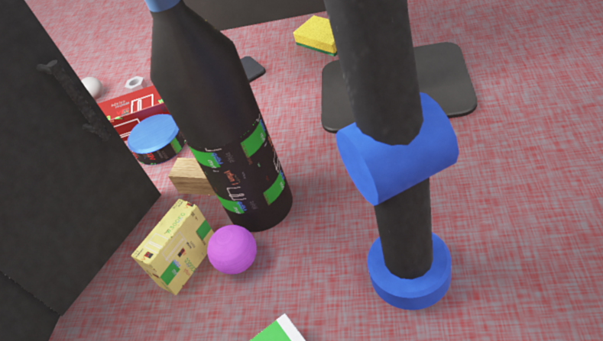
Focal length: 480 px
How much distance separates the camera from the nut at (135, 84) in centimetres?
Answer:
88.8 centimetres
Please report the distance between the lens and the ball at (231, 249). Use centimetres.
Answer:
52.8 centimetres
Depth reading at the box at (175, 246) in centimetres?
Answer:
54.2 centimetres
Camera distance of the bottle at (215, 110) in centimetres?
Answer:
45.7 centimetres
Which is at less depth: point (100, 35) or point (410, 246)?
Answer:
point (410, 246)
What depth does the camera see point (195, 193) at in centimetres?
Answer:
66.8 centimetres
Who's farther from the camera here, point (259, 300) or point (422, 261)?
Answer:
point (259, 300)
